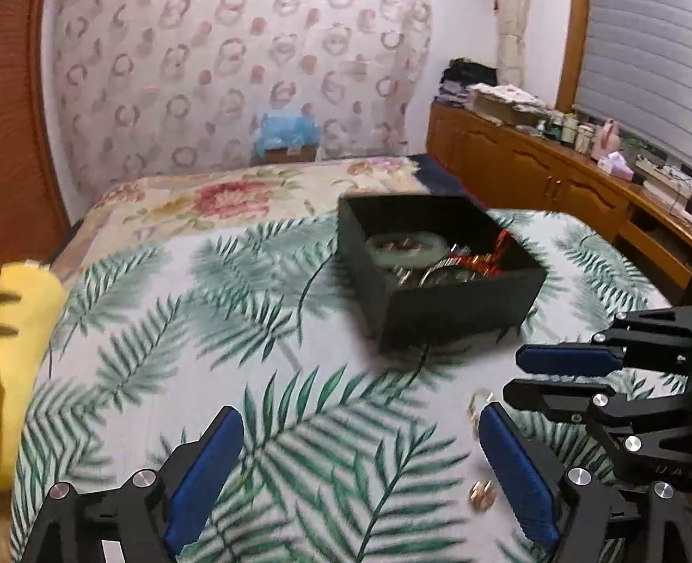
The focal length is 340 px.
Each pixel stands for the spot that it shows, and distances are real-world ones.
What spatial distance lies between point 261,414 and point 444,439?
107 millimetres

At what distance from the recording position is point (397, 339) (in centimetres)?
21.3

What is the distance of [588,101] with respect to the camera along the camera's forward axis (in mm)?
1335

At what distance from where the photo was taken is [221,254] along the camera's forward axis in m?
0.303

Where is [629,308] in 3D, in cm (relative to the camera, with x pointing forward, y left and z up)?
(27.5, -31.7, -2.0)

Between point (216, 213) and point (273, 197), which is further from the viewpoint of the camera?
point (273, 197)

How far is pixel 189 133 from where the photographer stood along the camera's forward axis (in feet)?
5.587

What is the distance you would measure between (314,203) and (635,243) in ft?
4.009

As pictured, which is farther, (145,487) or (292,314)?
(292,314)

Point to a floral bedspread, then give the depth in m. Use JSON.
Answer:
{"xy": [231, 198], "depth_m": 1.084}

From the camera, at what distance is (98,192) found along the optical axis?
64.80 inches

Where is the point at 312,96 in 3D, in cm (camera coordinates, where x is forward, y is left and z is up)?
(183.4, 21.6, 114.2)

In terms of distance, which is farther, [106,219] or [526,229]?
[106,219]

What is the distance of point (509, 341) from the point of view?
231 millimetres

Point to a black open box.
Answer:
(438, 274)

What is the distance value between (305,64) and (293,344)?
6.616 feet

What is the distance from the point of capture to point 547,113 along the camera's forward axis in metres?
1.428

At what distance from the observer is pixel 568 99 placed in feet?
4.706

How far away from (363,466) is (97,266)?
1.082ft

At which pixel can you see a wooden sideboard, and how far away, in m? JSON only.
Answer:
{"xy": [553, 176], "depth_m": 1.274}
